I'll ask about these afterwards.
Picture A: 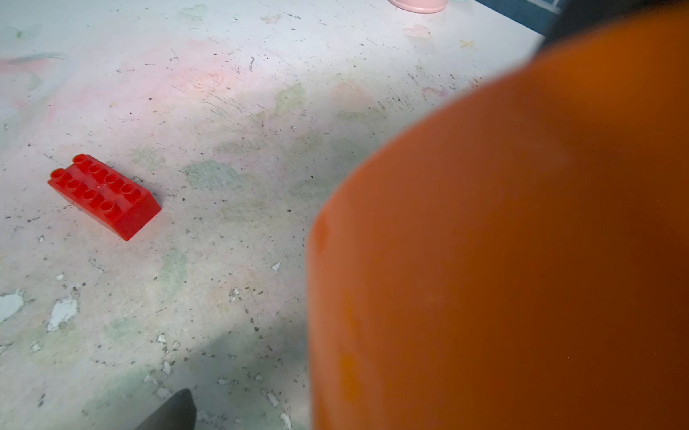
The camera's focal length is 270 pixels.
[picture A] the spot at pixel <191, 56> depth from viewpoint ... 30.3 centimeters.
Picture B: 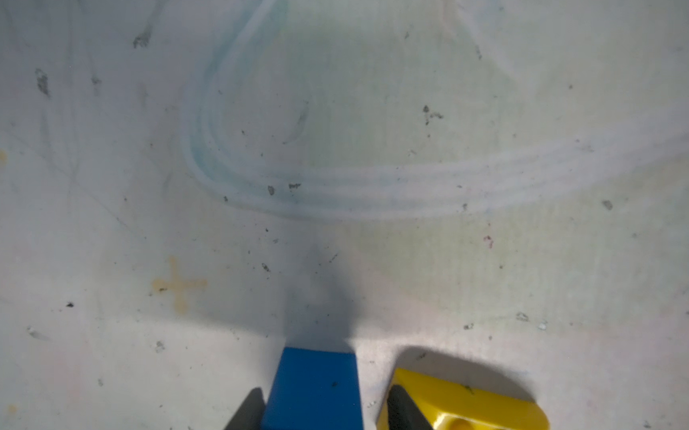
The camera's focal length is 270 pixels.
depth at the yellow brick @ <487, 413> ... 10.4 centimeters.
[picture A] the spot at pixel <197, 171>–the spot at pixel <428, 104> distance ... 23.2 centimeters.
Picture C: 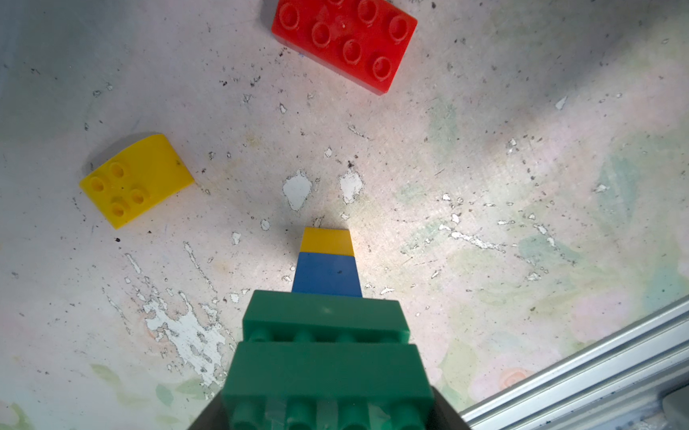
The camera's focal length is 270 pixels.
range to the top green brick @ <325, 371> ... 6.8 centimeters.
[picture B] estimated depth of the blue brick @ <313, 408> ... 8.7 centimeters.
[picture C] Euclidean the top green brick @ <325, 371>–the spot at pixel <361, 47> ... 13.1 centimeters.
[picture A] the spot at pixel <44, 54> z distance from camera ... 28.5 centimeters.
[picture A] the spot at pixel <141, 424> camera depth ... 12.1 centimeters.
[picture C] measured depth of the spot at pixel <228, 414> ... 6.2 centimeters.
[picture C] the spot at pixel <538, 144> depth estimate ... 17.6 centimeters.
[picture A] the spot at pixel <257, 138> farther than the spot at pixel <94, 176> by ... 6.5 centimeters.
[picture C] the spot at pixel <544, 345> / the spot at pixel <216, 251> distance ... 27.4 centimeters.
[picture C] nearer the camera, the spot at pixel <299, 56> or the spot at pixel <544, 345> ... The spot at pixel <299, 56>.
